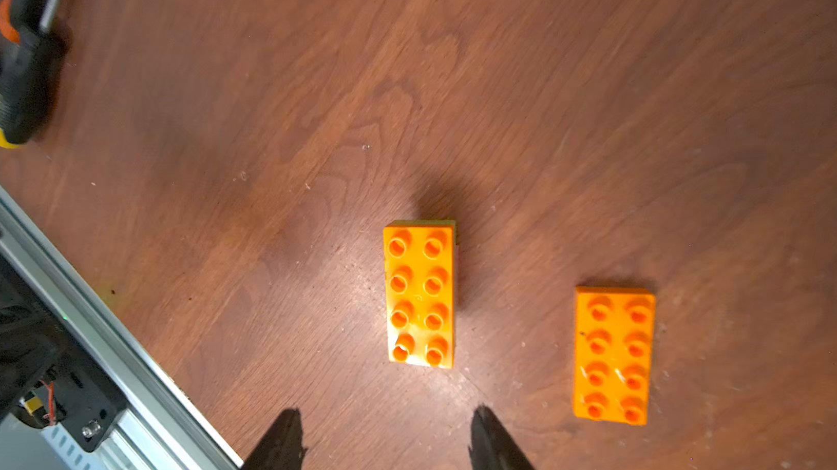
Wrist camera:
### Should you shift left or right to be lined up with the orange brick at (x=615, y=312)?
right

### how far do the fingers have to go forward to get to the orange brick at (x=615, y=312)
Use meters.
~0.070 m

